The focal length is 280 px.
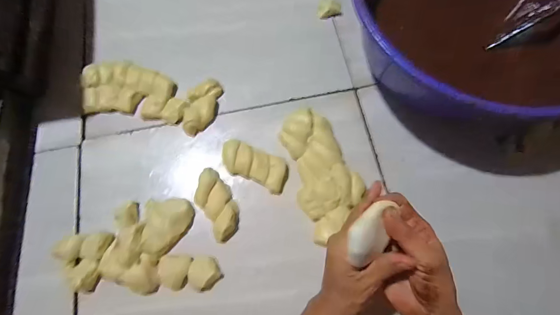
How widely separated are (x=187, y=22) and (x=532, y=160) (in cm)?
72.2

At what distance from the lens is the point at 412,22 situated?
67.7cm

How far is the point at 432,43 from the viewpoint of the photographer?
2.190 ft

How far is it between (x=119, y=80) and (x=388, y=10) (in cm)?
63.7

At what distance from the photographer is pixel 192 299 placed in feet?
1.536

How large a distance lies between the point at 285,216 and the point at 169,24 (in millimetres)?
472

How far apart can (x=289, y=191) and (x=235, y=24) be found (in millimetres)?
475

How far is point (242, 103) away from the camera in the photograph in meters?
0.746

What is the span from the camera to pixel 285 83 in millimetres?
791

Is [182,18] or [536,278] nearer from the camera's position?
[536,278]

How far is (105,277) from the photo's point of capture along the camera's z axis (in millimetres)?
414

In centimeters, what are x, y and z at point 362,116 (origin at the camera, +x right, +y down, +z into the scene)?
(14.9, -7.3, 49.3)

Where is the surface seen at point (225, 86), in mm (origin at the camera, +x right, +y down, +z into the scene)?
(-139, -182, 710)

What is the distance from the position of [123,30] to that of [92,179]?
28.5 cm

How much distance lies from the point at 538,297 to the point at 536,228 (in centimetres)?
11.3

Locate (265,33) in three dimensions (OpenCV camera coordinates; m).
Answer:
(-0.038, -0.331, 0.740)

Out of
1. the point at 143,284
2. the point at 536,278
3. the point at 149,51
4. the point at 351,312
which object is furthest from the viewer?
the point at 149,51

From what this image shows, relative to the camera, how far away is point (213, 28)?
2.186 ft

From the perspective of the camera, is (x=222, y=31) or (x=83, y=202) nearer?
(x=83, y=202)

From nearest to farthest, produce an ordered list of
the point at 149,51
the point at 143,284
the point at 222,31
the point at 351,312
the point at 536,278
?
the point at 351,312, the point at 143,284, the point at 536,278, the point at 149,51, the point at 222,31

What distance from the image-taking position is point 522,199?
1.533 feet

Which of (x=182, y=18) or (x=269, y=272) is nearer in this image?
(x=269, y=272)

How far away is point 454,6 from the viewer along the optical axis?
615mm
